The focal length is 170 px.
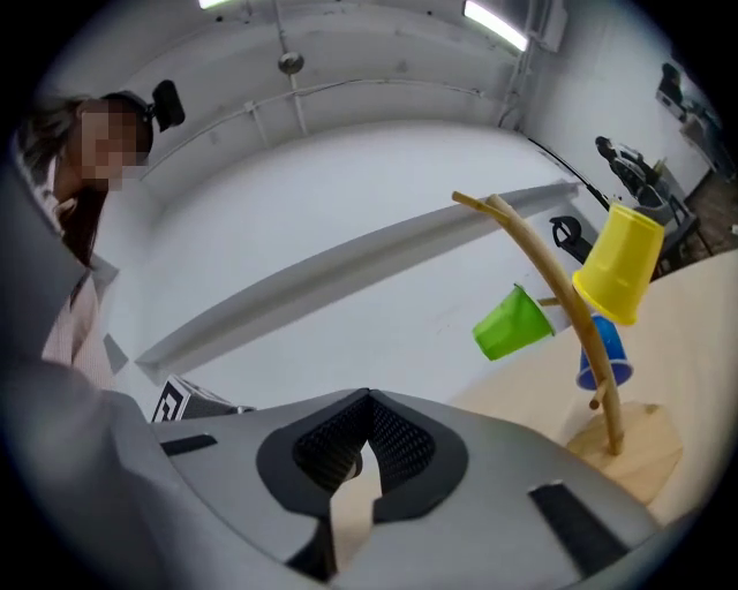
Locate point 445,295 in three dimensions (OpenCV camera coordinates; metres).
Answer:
(0.357, -0.007, 0.784)

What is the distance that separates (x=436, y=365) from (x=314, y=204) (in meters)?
0.966

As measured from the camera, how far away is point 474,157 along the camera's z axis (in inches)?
43.69

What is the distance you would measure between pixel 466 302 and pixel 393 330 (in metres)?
0.379

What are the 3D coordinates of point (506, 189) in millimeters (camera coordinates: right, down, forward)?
(950, -748, 910)

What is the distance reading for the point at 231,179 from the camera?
1060mm

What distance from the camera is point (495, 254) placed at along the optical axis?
88.3 centimetres

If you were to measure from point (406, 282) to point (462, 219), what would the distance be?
0.591 meters

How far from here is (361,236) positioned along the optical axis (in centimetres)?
72.9

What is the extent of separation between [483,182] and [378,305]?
3.611ft

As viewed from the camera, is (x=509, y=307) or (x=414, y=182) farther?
(x=414, y=182)

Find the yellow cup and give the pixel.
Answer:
(622, 264)

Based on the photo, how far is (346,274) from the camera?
2.739 ft

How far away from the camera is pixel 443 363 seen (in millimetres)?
663

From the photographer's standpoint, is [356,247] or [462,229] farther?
[462,229]

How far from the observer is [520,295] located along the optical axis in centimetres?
15.6

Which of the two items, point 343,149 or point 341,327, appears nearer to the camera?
point 341,327

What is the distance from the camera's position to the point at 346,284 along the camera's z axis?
0.815 meters
